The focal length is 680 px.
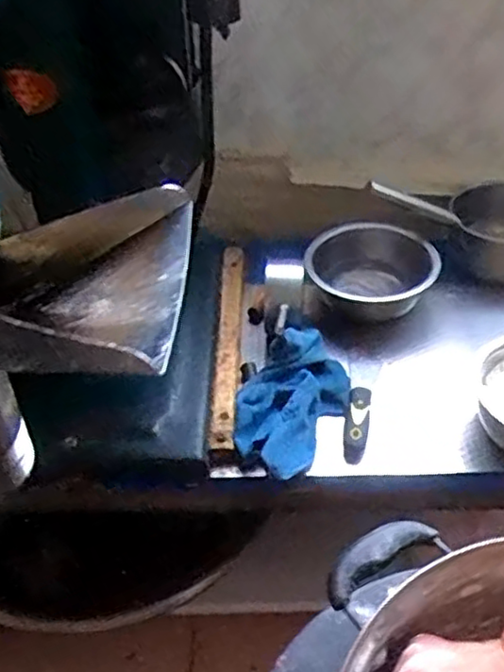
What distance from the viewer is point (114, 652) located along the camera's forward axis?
1114mm

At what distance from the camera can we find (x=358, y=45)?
922mm

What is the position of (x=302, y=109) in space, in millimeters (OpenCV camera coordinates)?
(70, -308, 961)

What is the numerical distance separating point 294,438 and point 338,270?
0.338 m

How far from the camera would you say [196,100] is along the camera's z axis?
88.1cm

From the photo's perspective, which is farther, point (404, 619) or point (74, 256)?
point (74, 256)

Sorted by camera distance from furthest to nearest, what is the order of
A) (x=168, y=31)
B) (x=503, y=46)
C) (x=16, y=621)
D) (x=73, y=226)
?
(x=503, y=46) → (x=16, y=621) → (x=168, y=31) → (x=73, y=226)

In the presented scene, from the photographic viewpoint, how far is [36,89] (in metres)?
0.713

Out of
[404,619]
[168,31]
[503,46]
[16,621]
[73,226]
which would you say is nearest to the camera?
[404,619]

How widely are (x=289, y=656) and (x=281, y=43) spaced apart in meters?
0.777

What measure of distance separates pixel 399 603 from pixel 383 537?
0.046 metres

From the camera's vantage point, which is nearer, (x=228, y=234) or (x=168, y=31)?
(x=168, y=31)

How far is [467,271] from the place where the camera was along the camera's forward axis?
1.008m

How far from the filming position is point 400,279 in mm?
1017

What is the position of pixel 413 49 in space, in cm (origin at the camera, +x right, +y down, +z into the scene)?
(21.9, -38.4, 95.0)

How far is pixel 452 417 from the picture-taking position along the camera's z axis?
1.061 m

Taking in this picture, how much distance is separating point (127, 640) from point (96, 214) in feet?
2.957

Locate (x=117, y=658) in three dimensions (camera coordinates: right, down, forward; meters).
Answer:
(-0.225, 0.537, 1.110)

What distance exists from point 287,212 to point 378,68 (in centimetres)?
25.8

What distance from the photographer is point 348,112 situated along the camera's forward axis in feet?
3.171

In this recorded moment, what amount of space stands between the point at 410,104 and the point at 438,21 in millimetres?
106

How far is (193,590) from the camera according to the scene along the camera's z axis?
0.926 meters

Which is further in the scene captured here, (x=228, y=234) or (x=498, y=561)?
(x=228, y=234)
